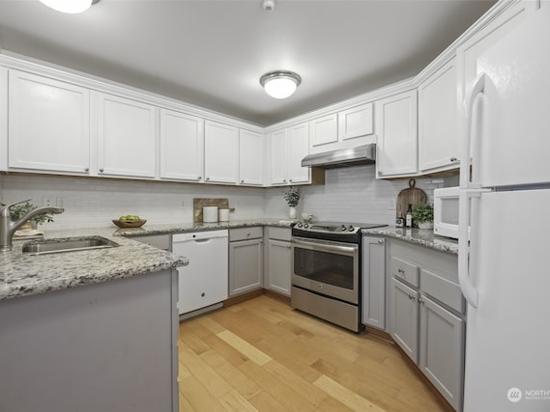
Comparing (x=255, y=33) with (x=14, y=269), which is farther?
(x=255, y=33)

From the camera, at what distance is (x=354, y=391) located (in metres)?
1.64

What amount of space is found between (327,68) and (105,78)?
227 centimetres

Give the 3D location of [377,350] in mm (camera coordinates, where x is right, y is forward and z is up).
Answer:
(840, 2107, -1193)

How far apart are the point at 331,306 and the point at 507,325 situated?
1.83m

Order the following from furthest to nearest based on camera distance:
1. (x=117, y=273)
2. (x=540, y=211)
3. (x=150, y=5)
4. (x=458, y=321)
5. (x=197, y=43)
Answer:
(x=197, y=43) > (x=150, y=5) > (x=458, y=321) > (x=117, y=273) > (x=540, y=211)

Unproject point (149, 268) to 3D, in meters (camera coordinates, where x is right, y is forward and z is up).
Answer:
(-0.49, 0.97, -0.24)

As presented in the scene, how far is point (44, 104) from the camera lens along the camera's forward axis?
2061 millimetres

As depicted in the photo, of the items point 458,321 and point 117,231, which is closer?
point 458,321

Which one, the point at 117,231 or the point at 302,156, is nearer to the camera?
the point at 117,231

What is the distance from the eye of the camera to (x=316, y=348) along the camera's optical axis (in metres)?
2.10

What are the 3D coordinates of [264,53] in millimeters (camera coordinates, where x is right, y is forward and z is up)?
(-96, 2225, 1340)

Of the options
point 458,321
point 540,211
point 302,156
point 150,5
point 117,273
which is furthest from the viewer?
point 302,156

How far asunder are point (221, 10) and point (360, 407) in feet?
8.82

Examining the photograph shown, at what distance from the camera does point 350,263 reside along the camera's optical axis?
2391mm

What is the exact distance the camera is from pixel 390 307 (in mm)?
2159

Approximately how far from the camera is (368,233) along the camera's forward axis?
2308 millimetres

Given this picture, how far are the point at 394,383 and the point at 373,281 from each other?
778 millimetres

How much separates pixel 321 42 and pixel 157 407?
2561 mm

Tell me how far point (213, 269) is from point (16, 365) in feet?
6.68

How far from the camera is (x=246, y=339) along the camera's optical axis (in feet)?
7.38

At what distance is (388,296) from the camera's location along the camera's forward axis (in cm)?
219

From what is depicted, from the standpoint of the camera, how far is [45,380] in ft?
2.61
